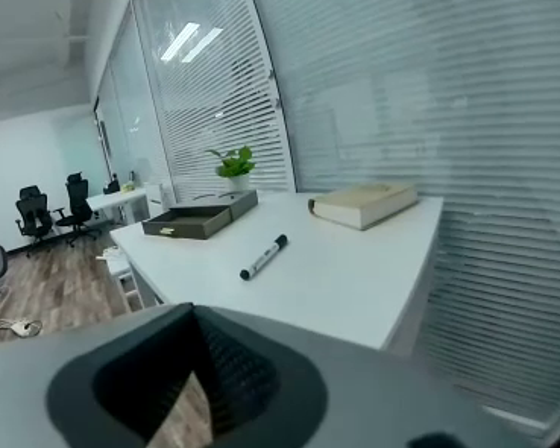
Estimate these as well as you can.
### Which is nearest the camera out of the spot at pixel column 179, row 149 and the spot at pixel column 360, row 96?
The spot at pixel column 360, row 96

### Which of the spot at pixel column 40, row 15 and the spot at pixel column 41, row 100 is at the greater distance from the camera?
The spot at pixel column 41, row 100

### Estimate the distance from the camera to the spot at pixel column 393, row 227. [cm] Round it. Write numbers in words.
Forty-six centimetres

